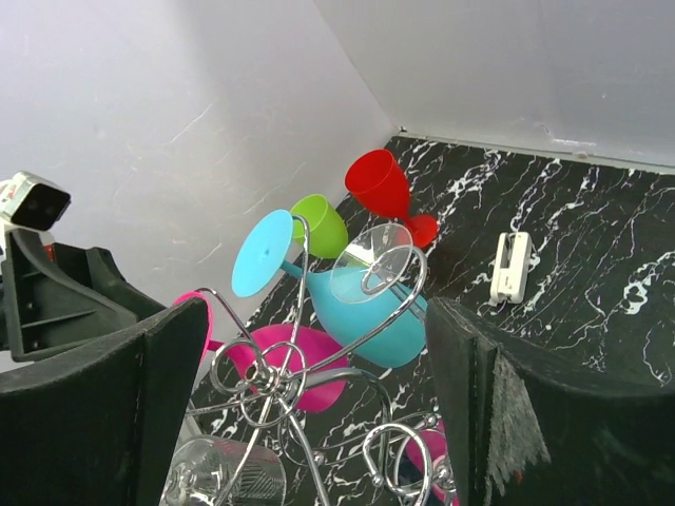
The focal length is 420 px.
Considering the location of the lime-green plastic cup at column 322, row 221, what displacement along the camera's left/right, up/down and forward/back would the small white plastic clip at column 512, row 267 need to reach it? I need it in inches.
left by 10.0, then up by 2.6, then forward by 2.4
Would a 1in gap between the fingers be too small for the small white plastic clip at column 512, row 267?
Yes
